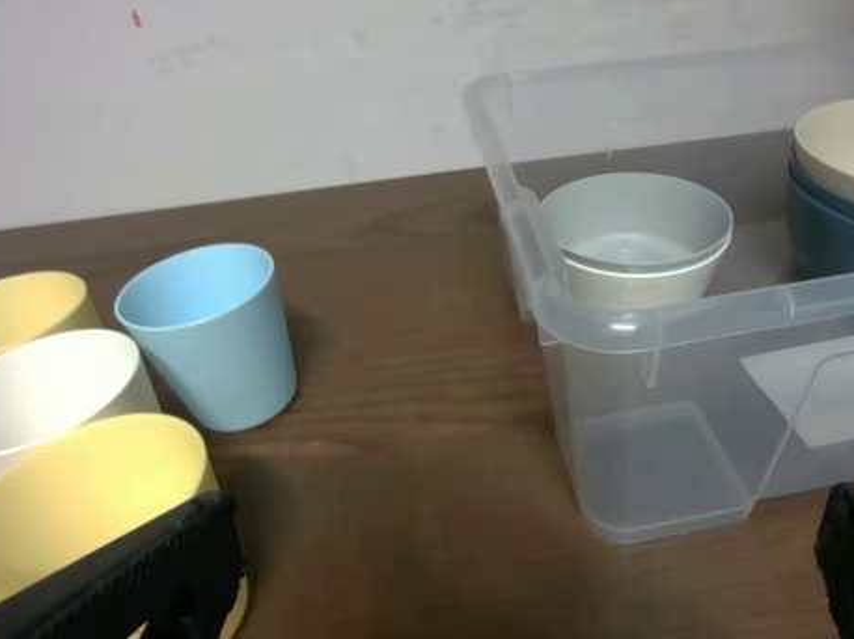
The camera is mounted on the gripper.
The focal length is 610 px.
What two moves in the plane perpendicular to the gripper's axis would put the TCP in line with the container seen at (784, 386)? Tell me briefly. Shift 9.6 centimeters to the right and 4.8 centimeters down.
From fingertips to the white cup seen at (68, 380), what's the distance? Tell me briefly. It measures 28.3 centimeters.
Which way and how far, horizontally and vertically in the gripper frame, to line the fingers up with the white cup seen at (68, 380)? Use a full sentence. The gripper should go 21.2 centimeters to the left and 8.5 centimeters down.
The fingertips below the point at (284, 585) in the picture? No.
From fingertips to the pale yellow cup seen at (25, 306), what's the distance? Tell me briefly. It measures 34.8 centimeters.
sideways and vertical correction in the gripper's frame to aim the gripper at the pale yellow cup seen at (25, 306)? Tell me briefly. You'd move 26.3 centimeters to the left and 7.0 centimeters down.
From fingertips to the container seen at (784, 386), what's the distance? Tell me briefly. It measures 15.4 centimeters.
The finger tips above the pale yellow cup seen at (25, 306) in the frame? No.
